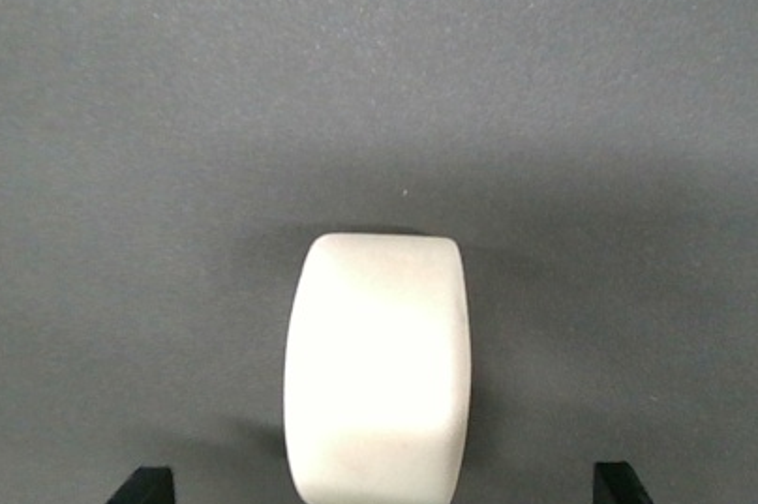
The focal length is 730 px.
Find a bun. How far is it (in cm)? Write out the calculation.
Location: (379, 373)
Endpoints: (284, 373), (471, 373)
Size in the image = 471 - 284 = 187 px
Real size: about 3.5 cm
Distance = focal length * real size / size in the image = 730 * 3.5 / 187 = 13.7 cm
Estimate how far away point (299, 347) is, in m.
0.136
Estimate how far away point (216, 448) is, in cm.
18.4
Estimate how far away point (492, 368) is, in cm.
17.5
